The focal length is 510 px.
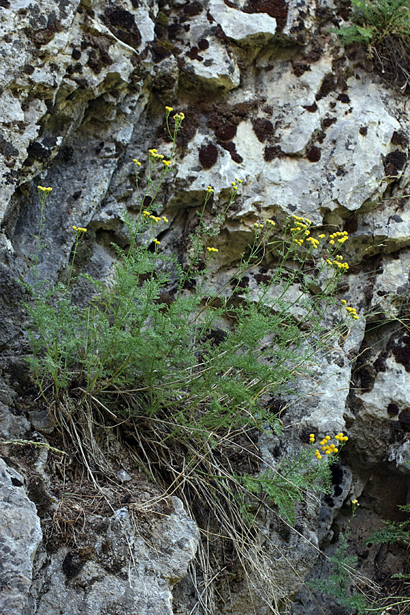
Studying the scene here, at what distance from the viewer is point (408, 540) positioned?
3438 millimetres

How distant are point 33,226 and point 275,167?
1.98 m

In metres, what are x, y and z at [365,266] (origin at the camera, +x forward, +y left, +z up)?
(4.18, -1.32, 0.34)

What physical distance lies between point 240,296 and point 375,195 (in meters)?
1.41

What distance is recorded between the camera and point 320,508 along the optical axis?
3600mm

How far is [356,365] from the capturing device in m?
3.94

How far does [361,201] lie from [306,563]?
271 cm

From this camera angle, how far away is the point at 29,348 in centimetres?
323

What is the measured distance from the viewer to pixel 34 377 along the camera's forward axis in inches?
128

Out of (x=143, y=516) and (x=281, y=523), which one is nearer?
(x=143, y=516)

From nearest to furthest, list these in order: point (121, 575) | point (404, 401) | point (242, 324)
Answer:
point (121, 575) < point (242, 324) < point (404, 401)

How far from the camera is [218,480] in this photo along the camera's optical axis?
3248 mm

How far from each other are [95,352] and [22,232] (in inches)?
43.4

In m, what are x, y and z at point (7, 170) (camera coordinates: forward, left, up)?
(3.31, 1.29, 0.89)

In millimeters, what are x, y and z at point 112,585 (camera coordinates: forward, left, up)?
(2473, 450, -1353)

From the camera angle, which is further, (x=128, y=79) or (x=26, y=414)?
(x=128, y=79)

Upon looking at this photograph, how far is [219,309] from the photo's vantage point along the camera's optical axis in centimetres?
309

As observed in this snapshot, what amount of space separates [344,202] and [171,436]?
230cm

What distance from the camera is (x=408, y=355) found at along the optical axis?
3.83 m

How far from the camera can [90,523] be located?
8.76ft

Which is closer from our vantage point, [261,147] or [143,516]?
[143,516]

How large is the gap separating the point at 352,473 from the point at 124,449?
5.66 feet

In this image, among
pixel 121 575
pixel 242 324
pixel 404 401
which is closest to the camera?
pixel 121 575
